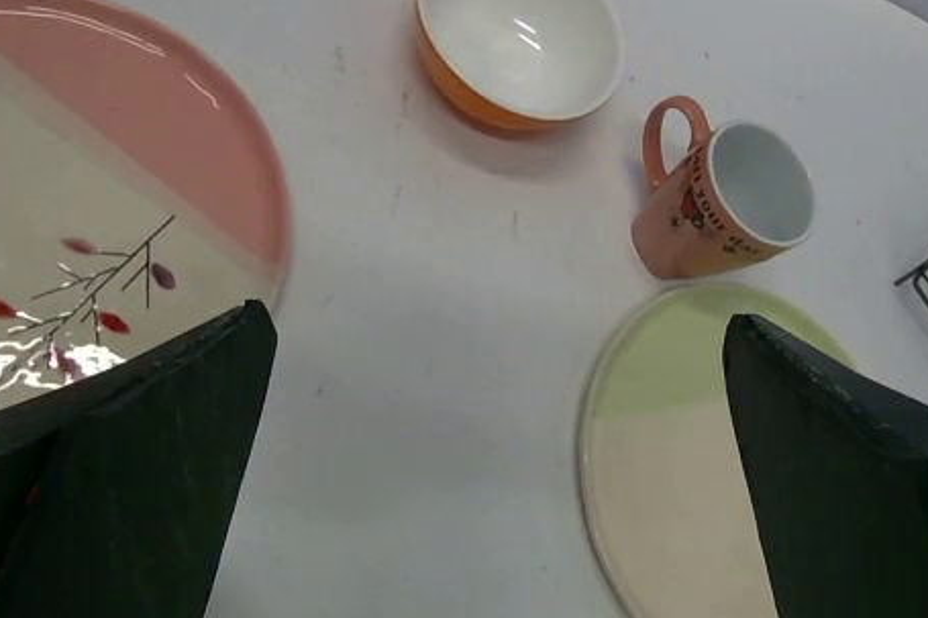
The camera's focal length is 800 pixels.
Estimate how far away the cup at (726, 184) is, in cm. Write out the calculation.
Actual size ≈ 7.7 cm
Edge pixels: (716, 272), (735, 121)
Apparent size = √((735 - 716)² + (272 - 121)²) = 152 px
Distance from the camera = focal length · actual size / apparent size = 800 · 7.7 / 152 = 40.5 cm
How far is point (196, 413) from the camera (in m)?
0.117
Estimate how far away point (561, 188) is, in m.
0.445
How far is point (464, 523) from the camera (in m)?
0.354
